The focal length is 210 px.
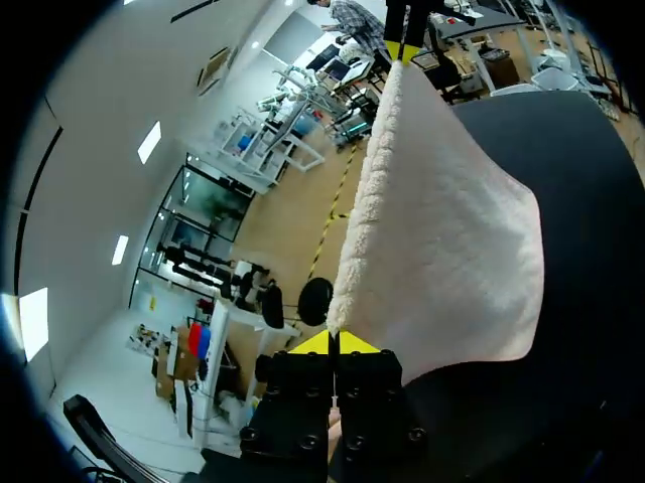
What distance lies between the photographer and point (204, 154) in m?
2.882

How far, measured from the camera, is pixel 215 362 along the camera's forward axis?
3.896 feet

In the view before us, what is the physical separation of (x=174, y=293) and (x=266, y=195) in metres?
2.691

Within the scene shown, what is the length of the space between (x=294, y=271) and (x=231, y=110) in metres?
3.064

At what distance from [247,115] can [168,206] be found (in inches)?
89.92

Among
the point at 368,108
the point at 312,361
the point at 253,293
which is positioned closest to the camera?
the point at 312,361

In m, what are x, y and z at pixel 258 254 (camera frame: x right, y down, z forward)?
(-1.060, 0.072, 3.007)

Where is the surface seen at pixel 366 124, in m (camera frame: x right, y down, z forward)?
(0.392, -1.391, 2.062)

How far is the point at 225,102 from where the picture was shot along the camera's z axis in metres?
2.718

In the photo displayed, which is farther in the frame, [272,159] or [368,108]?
[272,159]

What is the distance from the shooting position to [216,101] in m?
2.601

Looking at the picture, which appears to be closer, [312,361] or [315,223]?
[312,361]

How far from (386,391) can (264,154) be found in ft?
12.994

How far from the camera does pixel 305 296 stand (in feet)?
4.206

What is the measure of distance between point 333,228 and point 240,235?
2.805 metres

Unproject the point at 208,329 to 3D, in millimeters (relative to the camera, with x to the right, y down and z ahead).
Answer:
(-944, 619, 1364)

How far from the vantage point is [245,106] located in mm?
2973

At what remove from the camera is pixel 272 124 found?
128.69 inches

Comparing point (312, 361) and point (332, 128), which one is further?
point (332, 128)

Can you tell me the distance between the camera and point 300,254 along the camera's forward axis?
2.203 m

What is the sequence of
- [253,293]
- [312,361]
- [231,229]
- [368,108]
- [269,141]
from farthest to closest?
[231,229], [269,141], [253,293], [368,108], [312,361]

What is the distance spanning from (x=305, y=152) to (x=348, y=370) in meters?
3.674

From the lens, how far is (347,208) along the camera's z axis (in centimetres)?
195.9
